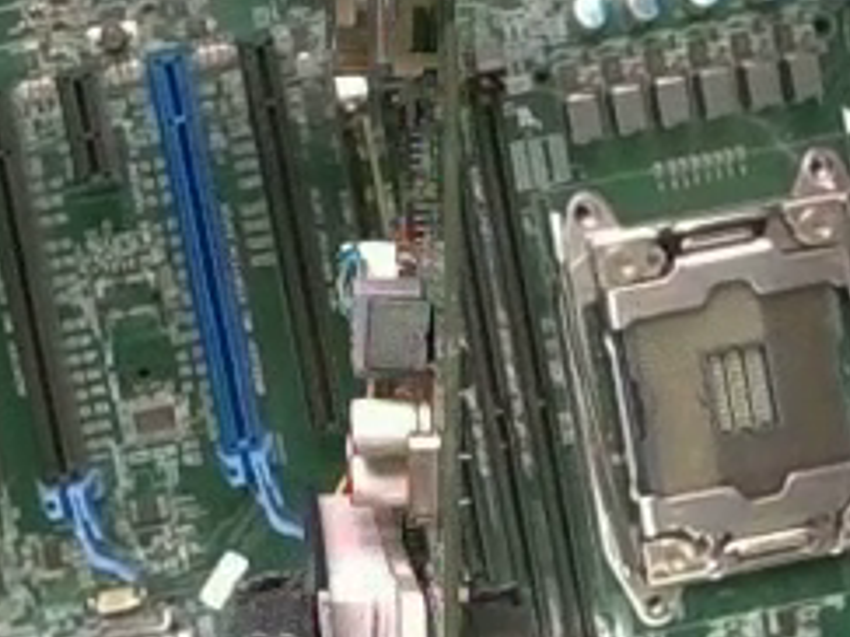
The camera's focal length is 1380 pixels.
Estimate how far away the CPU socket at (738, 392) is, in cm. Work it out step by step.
True span ≈ 8.2 cm
Edges: (706, 217), (770, 564)
Apparent span = √((770 − 706)² + (564 − 217)²) = 353 px
Distance from the camera = focal length × true span ÷ apparent span = 1380 × 8.2 ÷ 353 = 32.1 cm
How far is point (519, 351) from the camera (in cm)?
31.4
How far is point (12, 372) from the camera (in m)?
0.312
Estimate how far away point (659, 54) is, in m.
0.313
